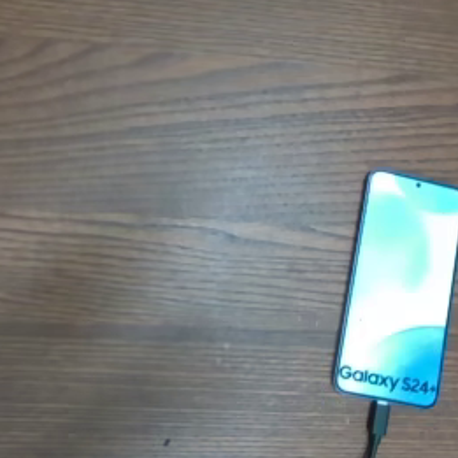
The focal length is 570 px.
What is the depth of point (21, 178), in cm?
38.1
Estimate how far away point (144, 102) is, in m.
0.401
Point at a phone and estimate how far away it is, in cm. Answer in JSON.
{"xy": [409, 225], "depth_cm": 40.9}
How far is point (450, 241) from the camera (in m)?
0.412
